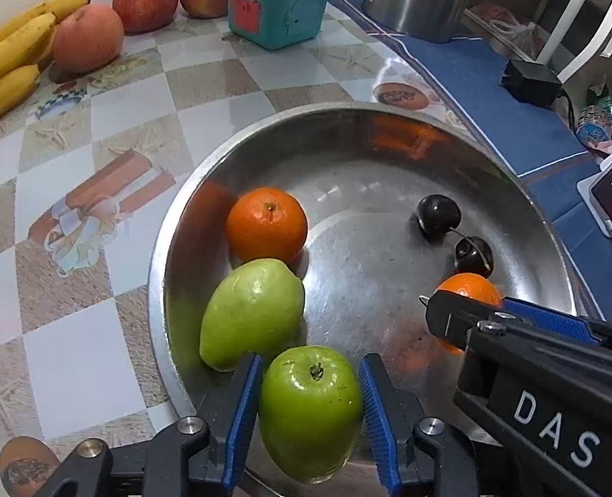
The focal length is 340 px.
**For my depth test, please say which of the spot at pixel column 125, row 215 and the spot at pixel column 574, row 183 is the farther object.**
the spot at pixel column 574, row 183

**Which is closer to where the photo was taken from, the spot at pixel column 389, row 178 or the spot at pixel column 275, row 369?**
the spot at pixel column 275, row 369

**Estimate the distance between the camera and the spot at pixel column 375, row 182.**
215 millimetres

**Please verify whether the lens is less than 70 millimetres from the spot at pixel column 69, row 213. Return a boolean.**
false

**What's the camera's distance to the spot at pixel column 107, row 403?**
135 millimetres

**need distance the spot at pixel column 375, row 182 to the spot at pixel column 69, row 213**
199 millimetres

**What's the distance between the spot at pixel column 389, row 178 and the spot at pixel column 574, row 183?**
224 millimetres

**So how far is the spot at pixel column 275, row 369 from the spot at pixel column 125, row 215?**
140 millimetres

